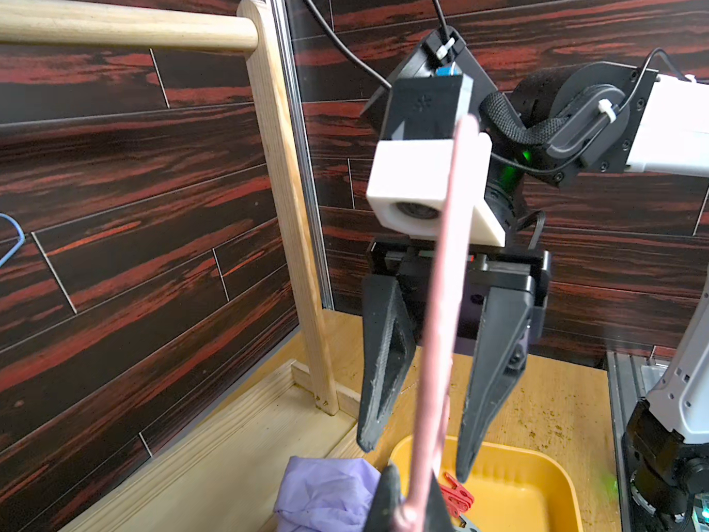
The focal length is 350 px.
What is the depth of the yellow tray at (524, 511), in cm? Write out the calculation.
True span ≈ 13.2 cm
Edge pixels: (475, 524), (578, 508)
Span in pixels = √((578 − 475)² + (524 − 508)²) = 104 px
Depth = focal length × true span / span in pixels = 350 × 13.2 / 104 = 44.4 cm
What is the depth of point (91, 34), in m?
0.276
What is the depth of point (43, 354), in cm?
44.6
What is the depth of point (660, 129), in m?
0.224
